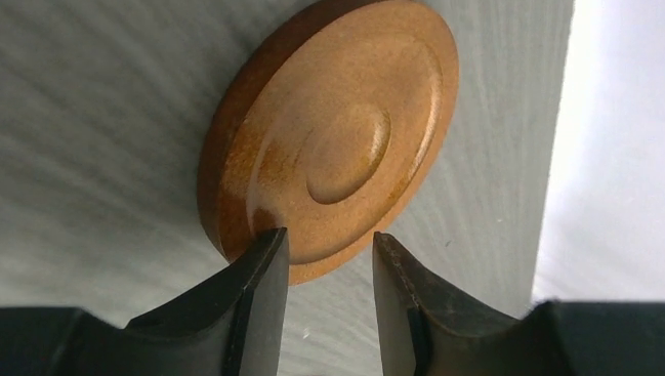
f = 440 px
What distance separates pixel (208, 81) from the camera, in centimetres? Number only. 10.9
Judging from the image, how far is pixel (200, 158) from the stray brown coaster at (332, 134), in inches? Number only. 1.7
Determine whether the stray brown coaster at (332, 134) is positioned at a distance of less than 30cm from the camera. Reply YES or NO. YES
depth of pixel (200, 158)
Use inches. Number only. 4.8
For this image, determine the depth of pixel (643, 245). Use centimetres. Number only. 42.7
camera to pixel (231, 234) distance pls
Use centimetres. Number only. 13.2
